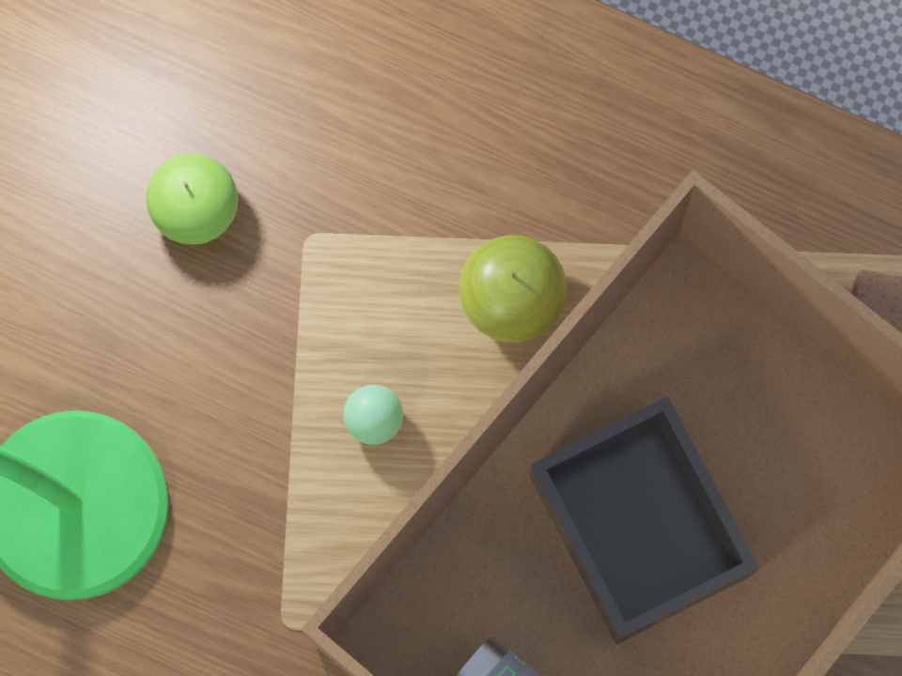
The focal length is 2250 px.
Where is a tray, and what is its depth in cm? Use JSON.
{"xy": [643, 520], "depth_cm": 149.4}
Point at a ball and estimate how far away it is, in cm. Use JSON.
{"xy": [373, 414], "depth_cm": 147.9}
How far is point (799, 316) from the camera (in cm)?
150.2
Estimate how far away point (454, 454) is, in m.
1.391
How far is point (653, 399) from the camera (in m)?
1.515
